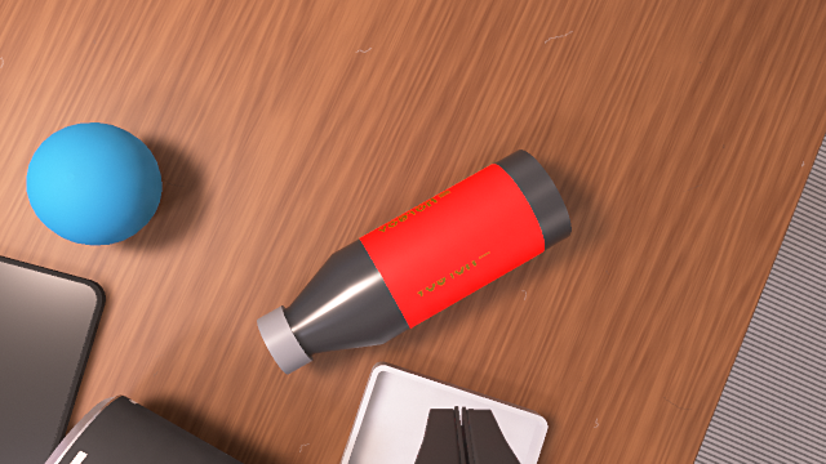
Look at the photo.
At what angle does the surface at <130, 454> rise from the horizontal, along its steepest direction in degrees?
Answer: 49
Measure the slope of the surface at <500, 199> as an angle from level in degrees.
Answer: 20
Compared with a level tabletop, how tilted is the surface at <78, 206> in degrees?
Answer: 26
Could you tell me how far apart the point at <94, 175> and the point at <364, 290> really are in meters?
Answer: 0.125
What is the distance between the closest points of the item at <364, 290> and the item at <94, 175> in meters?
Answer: 0.068
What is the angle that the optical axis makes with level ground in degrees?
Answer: 85
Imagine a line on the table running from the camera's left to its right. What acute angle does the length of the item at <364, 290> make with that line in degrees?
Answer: 29
